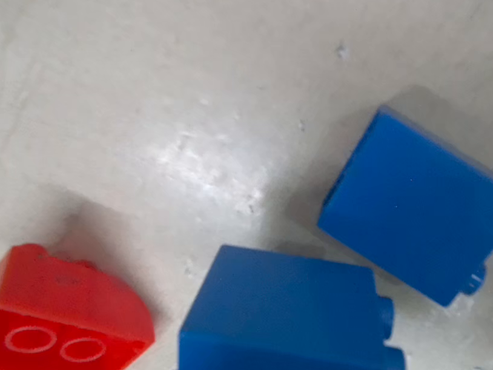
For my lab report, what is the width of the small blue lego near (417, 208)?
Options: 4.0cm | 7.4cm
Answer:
4.0cm
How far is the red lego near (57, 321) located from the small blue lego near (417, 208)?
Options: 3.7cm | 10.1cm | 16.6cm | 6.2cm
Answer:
10.1cm
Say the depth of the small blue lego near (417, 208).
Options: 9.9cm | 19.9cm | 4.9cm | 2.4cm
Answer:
9.9cm
